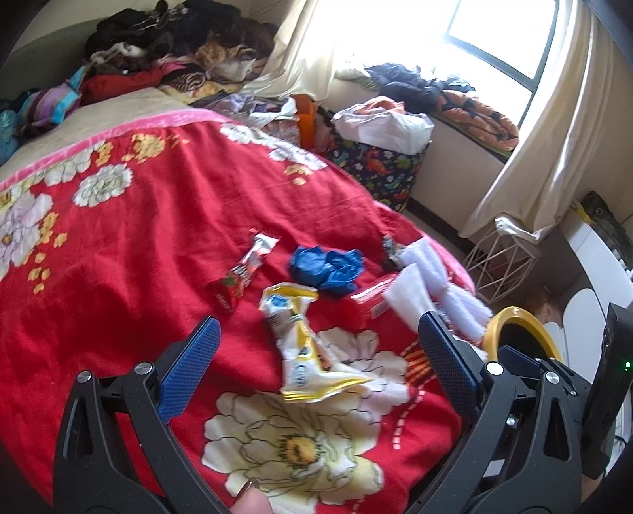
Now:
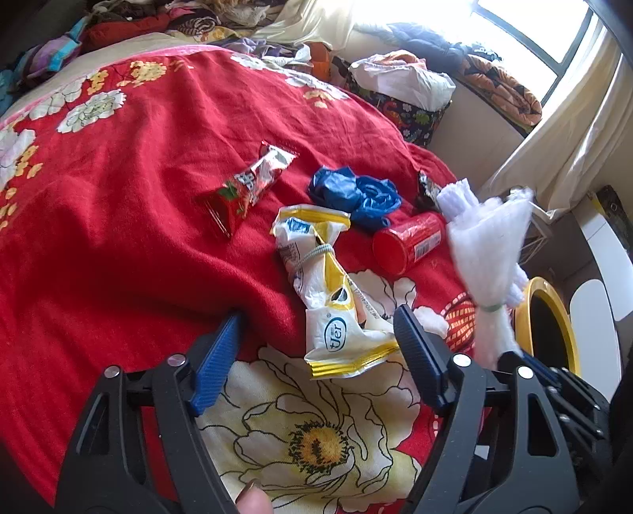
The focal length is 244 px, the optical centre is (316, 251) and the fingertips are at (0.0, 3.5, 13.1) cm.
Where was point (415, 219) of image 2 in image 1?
[378, 281]
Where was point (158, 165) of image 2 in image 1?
[172, 253]
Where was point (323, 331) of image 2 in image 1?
[291, 374]
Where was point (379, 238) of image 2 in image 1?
[343, 302]
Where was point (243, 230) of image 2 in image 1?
[241, 305]
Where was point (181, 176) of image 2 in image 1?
[191, 264]
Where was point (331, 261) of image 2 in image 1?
[301, 326]
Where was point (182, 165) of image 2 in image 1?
[191, 255]
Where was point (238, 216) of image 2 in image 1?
[236, 297]
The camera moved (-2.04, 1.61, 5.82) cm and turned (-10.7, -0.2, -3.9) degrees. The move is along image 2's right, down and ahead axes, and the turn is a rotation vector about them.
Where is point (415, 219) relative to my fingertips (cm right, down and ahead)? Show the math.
Match in image 1: (378, 281)
Lens distortion: too large to triangulate
Depth by eye ~ 18.9 cm
Right of the camera ~ 8.2 cm
Down from the camera ~ -2.7 cm
From the fingertips = (right, down, depth) - fingertips = (8.2, -2.7, 18.9) - (0.0, 3.5, 13.1) = (8.2, -6.2, 5.8) cm
Between the fingers? no
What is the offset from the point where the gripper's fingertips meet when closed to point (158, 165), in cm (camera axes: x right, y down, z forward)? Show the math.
Match in image 1: (172, 253)
Lens distortion: too large to triangulate
Depth by eye ~ 13.4 cm
Right of the camera ~ -10.8 cm
Down from the camera ~ -5.9 cm
From the fingertips = (right, down, depth) - fingertips = (-10.8, -5.9, 13.4) - (0.0, 3.5, 13.1) = (-10.8, -9.4, 0.3) cm
Between the fingers? no
